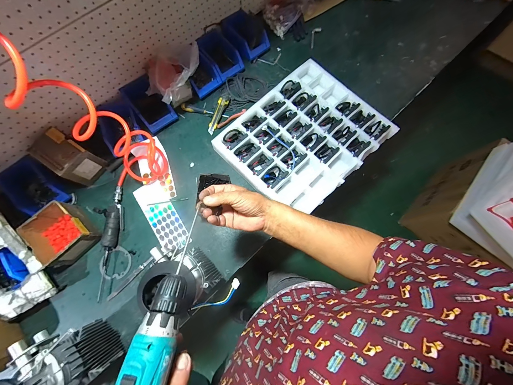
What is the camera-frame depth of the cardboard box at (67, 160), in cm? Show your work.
Edges: (37, 137), (98, 178)
Actual size parallel to the image plane ≈ 24.6 cm
Size in pixels = √((98 − 37)² + (178 − 137)²) = 73 px
Focal length ≈ 220 px
Depth = focal length × actual size / size in pixels = 220 × 24.6 / 73 = 74.1 cm
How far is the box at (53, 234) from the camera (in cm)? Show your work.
Edges: (34, 254), (85, 214)
Actual size parallel to the image plane ≈ 20.4 cm
Size in pixels = √((85 − 34)² + (254 − 214)²) = 65 px
Depth = focal length × actual size / size in pixels = 220 × 20.4 / 65 = 69.0 cm
